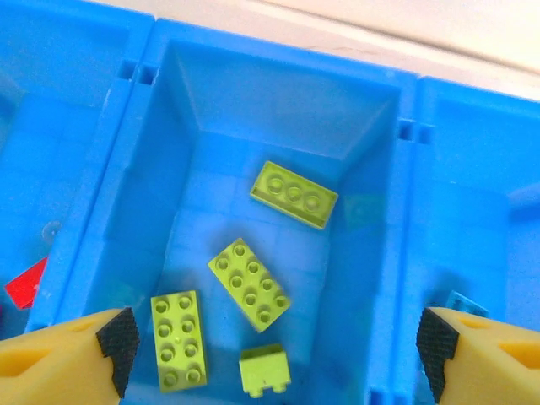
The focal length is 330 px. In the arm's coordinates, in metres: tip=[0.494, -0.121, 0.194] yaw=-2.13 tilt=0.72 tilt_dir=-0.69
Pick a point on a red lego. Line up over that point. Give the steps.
Red lego: pixel (25, 283)
Spot straight below the gripper: (253, 304)
Gap right in the picture ≈ -0.151 m
Gap up in the picture ≈ 0.017 m
Picture right, in the arm's axes = (cos(yaw), sin(yaw)) = (cos(-2.13), sin(-2.13)) = (-0.531, -0.848)
Picture up, in the arm's axes = (-sin(yaw), cos(yaw)) = (0.848, -0.531)
Move = gap right × picture right + gap up × picture up = -0.151 × (-0.531, -0.848) + 0.017 × (0.848, -0.531) = (0.095, 0.119) m
New position = tip + move = (0.494, -0.121) + (0.095, 0.119) = (0.589, -0.002) m
Length of the move = √(0.095² + 0.119²) = 0.152 m
Already lined up (within 0.02 m)? 0.152 ≥ 0.02, so no
